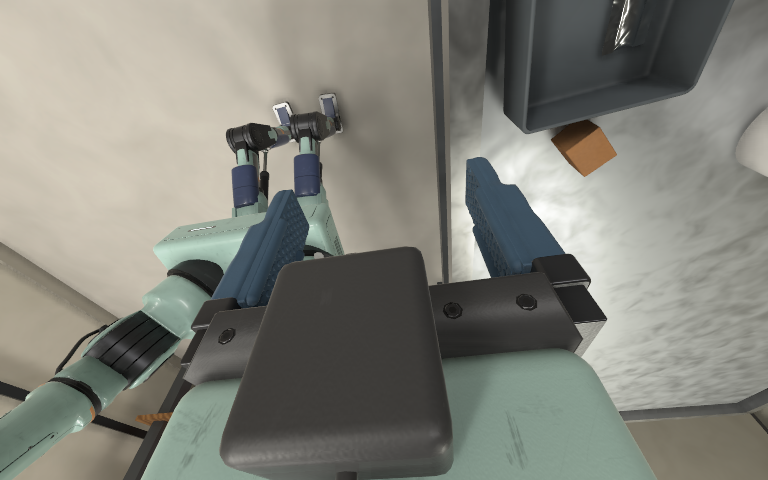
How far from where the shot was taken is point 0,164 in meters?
1.30

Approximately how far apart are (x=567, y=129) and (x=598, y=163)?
0.06m

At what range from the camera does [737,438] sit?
120.17 inches

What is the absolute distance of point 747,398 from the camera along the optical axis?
1214 millimetres

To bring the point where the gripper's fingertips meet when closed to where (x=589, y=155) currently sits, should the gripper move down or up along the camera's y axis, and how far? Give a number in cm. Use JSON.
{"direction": "up", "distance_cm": 9.0}

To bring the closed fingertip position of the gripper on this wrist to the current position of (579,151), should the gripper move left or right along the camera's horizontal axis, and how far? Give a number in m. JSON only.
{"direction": "right", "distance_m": 0.265}

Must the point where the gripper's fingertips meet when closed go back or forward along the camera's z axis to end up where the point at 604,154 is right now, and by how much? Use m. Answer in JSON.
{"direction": "forward", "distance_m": 0.215}

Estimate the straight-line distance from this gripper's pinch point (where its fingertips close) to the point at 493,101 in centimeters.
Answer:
30.2

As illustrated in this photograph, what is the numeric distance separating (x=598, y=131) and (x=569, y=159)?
0.04 meters

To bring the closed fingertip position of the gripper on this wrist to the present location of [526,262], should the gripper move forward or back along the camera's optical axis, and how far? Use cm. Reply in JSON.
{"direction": "back", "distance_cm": 6.9}

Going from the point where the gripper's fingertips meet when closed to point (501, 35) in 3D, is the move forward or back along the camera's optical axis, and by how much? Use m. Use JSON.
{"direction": "forward", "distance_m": 0.161}

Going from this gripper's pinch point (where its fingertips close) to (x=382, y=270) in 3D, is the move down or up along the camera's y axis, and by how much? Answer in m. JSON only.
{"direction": "down", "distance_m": 0.031}

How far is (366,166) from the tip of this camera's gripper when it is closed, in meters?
1.24

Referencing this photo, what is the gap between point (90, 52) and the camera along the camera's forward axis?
3.330 feet

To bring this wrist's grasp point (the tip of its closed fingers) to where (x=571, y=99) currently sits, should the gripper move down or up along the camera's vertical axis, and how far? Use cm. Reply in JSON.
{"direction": "up", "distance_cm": 15.5}

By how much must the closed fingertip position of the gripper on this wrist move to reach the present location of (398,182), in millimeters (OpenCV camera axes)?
(77, -272, 1255)

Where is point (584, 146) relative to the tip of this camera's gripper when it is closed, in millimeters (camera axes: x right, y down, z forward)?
(269, -99, 206)

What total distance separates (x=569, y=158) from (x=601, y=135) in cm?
4.1

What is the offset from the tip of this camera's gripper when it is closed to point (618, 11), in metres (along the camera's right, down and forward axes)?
(0.257, -0.223, 0.140)

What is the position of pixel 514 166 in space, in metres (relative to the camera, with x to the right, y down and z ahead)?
(0.206, -0.116, 0.430)
